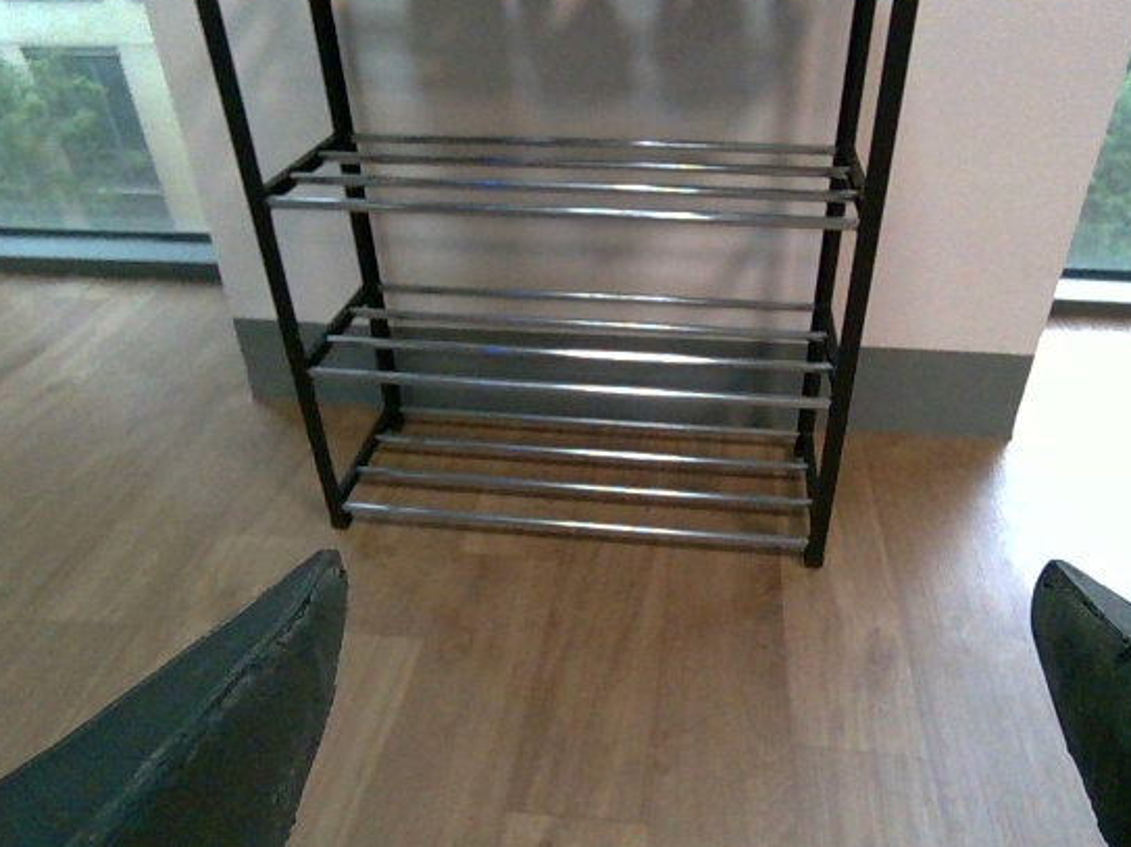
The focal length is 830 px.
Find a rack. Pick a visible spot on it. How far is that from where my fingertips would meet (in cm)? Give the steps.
Where the fingertips would meet: pixel (688, 581), depth ~ 10.0 cm
Rack: pixel (652, 417), depth ~ 99.3 cm
Forward = object depth - fingertip depth = 99.3 - 10.0 = 89.3 cm
Right of the fingertips ~ 2.7 cm
Down from the fingertips ~ 0.4 cm
Total distance = sqrt(forward**2 + right**2 + down**2) = sqrt(89.3**2 + 2.7**2 + 0.4**2) = 89.3 cm
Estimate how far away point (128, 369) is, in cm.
111.1
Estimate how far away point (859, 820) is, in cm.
59.3
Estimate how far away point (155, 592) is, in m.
0.776
